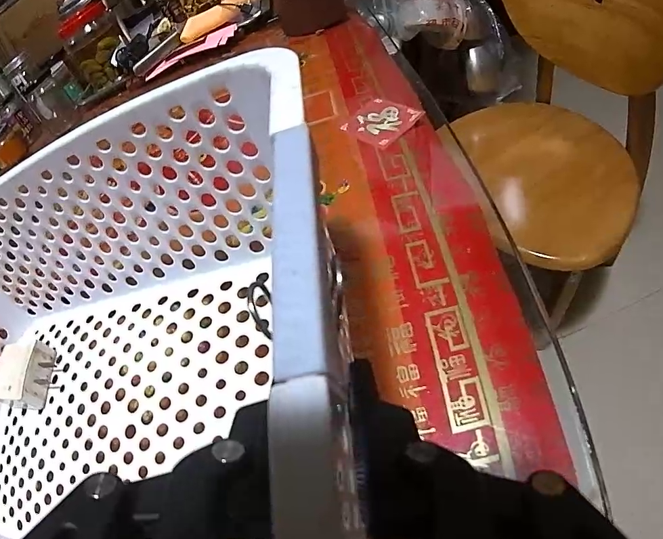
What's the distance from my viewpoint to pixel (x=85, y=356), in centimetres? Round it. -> 25 centimetres
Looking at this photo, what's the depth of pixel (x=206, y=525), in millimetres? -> 61 millimetres
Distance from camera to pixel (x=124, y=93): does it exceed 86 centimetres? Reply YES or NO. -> NO
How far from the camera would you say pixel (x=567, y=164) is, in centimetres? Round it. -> 68 centimetres
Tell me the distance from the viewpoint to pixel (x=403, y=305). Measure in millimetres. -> 215 millimetres
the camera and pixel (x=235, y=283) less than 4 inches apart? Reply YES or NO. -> NO
